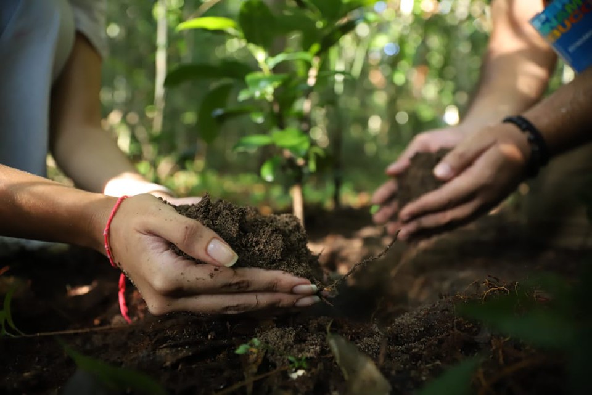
approx. length of the clump of soil at 258,236 (cm): 11
